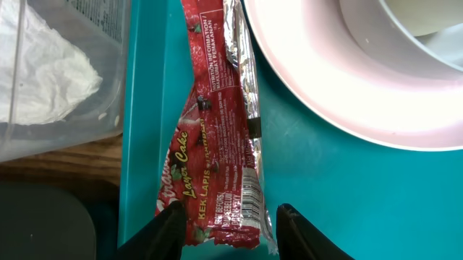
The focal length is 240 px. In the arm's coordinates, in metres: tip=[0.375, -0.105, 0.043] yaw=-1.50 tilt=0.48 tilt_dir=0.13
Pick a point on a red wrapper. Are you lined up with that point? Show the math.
Red wrapper: pixel (210, 179)
Spot straight below the gripper: (232, 192)
Gap right in the picture ~ -0.013 m
Gap up in the picture ~ 0.006 m
Picture right, in the arm's axes = (cos(yaw), sin(yaw)) = (cos(-1.50), sin(-1.50)) = (0.071, -0.997)
Picture up, in the arm's axes = (-sin(yaw), cos(yaw)) = (0.997, 0.071)
Move = gap right * picture right + gap up * picture up = -0.013 * (0.071, -0.997) + 0.006 * (0.997, 0.071) = (0.005, 0.013) m
Target = tip + move = (0.375, -0.105) + (0.005, 0.013) = (0.380, -0.092) m
Distance to move = sqrt(0.005**2 + 0.013**2) = 0.014 m
Lined up (within 0.02 m)? 0.014 < 0.02, so yes
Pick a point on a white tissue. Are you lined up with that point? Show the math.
White tissue: pixel (60, 79)
Spot straight below the gripper: (232, 192)
Gap right in the picture ~ -0.097 m
Gap up in the picture ~ 0.062 m
Picture right, in the arm's axes = (cos(yaw), sin(yaw)) = (cos(-1.50), sin(-1.50)) = (0.071, -0.997)
Picture up, in the arm's axes = (-sin(yaw), cos(yaw)) = (0.997, 0.071)
Move = gap right * picture right + gap up * picture up = -0.097 * (0.071, -0.997) + 0.062 * (0.997, 0.071) = (0.055, 0.101) m
Target = tip + move = (0.375, -0.105) + (0.055, 0.101) = (0.430, -0.004) m
Distance to move = sqrt(0.055**2 + 0.101**2) = 0.115 m
Lined up (within 0.02 m)? 0.115 >= 0.02, so no
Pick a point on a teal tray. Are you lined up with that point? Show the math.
Teal tray: pixel (377, 193)
Spot straight below the gripper: (232, 192)
Gap right in the picture ~ 0.087 m
Gap up in the picture ~ -0.003 m
Picture right, in the arm's axes = (cos(yaw), sin(yaw)) = (cos(-1.50), sin(-1.50)) = (0.071, -0.997)
Picture up, in the arm's axes = (-sin(yaw), cos(yaw)) = (0.997, 0.071)
Move = gap right * picture right + gap up * picture up = 0.087 * (0.071, -0.997) + (-0.003) * (0.997, 0.071) = (0.003, -0.087) m
Target = tip + move = (0.375, -0.105) + (0.003, -0.087) = (0.378, -0.192) m
Distance to move = sqrt(0.003**2 + (-0.087)**2) = 0.087 m
Lined up (within 0.02 m)? 0.087 >= 0.02, so no
